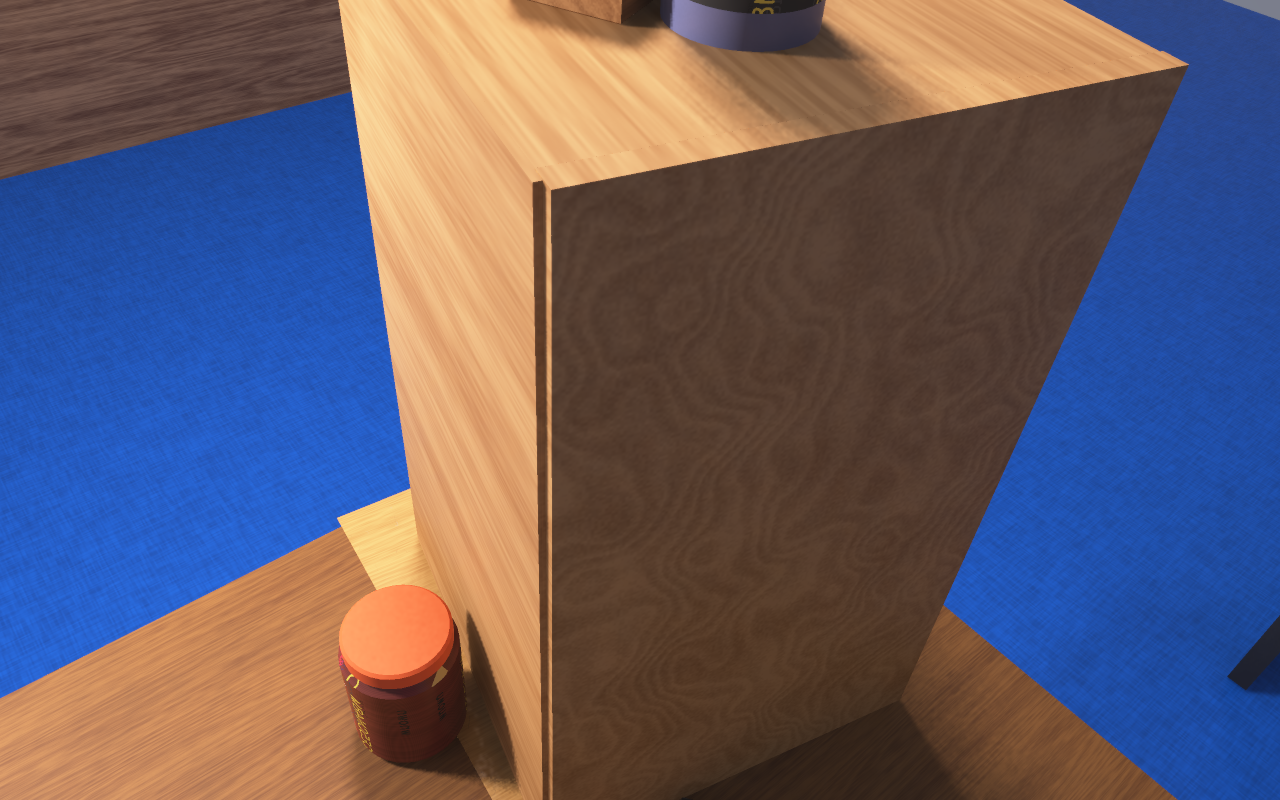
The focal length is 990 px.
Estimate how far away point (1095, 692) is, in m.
1.755
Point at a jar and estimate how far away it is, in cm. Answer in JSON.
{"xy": [403, 672], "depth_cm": 61.2}
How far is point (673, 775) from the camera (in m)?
0.642
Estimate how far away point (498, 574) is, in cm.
53.4
